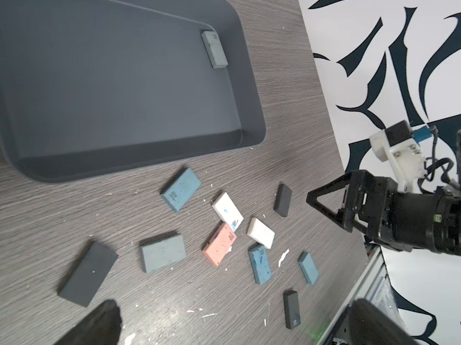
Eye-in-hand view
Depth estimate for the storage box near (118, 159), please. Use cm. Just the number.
24.0
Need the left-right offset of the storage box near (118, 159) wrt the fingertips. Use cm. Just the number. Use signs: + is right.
-11.2
